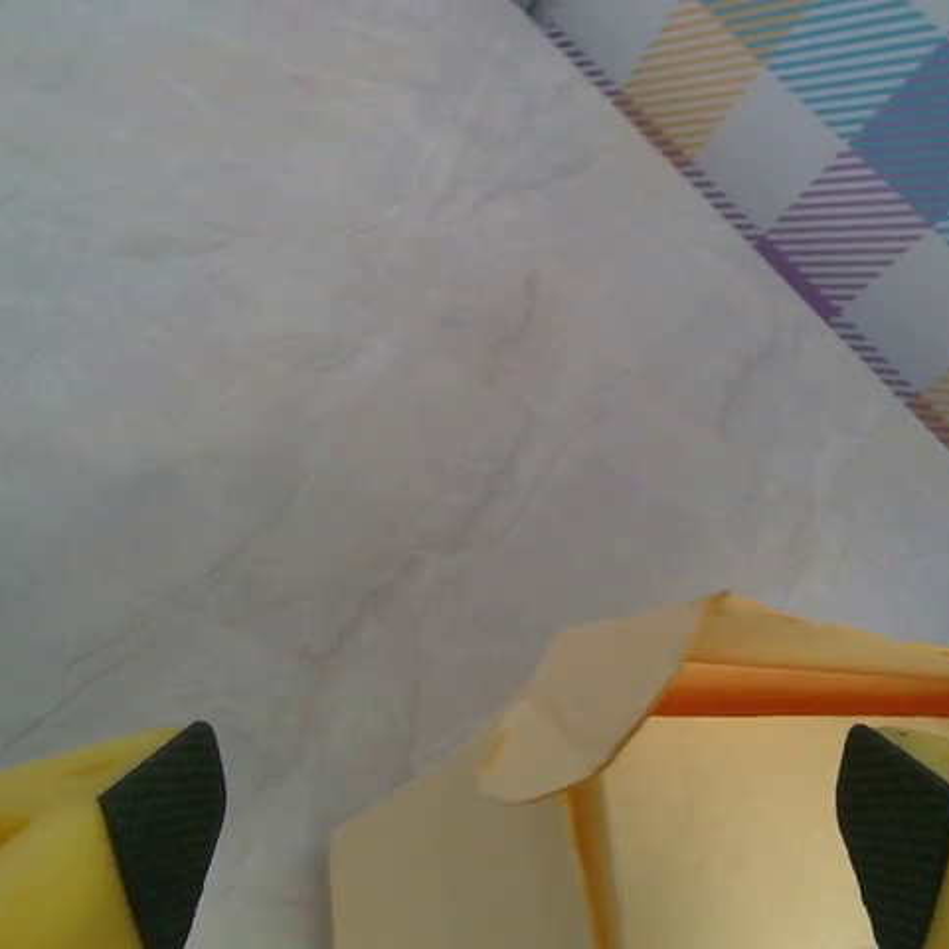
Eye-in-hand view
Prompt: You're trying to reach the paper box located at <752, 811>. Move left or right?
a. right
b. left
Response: a.

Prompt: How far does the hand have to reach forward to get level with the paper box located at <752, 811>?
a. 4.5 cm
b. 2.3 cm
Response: b.

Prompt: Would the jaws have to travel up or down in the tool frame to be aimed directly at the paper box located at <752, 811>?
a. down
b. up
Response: a.

